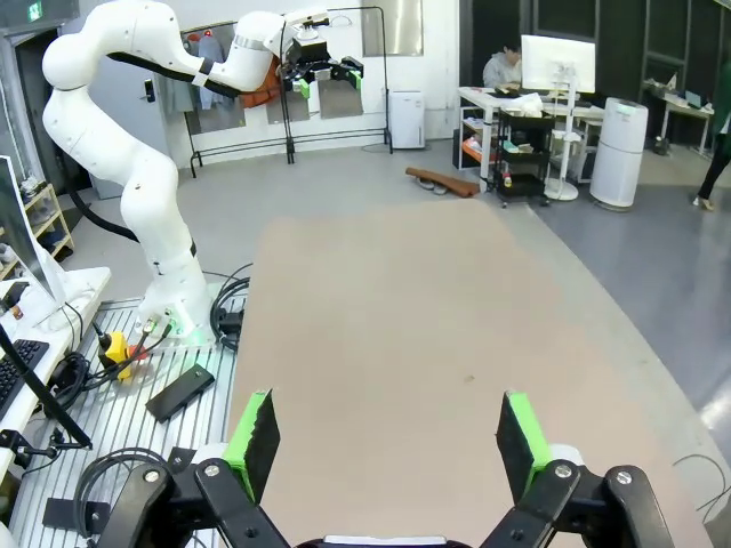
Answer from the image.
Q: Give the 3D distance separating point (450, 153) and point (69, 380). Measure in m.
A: Measured point to point, point (450, 153) and point (69, 380) are 3.808 m apart.
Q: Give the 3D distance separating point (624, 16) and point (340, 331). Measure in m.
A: Measured point to point, point (624, 16) and point (340, 331) are 5.196 m apart.
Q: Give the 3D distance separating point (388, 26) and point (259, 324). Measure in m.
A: Measured point to point, point (388, 26) and point (259, 324) are 3.903 m apart.
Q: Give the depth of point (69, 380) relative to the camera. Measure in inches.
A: The camera is separated from point (69, 380) by 29.6 in.
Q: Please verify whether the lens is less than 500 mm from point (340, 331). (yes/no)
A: no
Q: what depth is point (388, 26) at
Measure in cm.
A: The distance from the camera to point (388, 26) is 357.0 cm.
